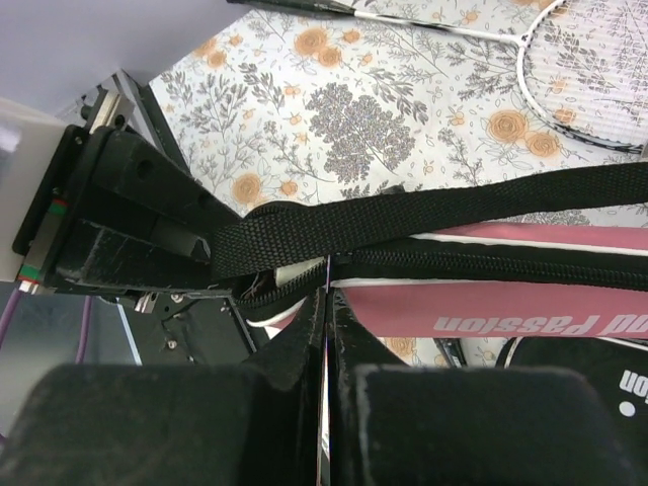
Relative to the camera, point (140, 194) is deeper than point (18, 428) by 4.5 inches.
In this image, the depth of point (470, 137) is roughly 16.8 inches.
Relative to the camera, point (23, 235) sits at a depth of 5.2 inches.
From where the picture was taken, point (618, 79) is about 15.8 inches away.
Along the camera's viewing axis, point (551, 14) is 17.4 inches out.
